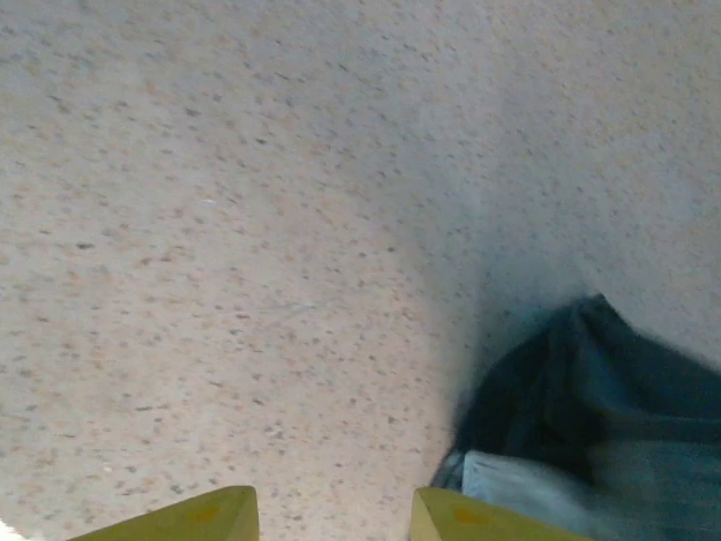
Which direction, left or right, aligns the end effector with the cloth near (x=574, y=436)? Right.
gripper pushed 30cm where it points... still short of the cloth? Answer yes or no. No.
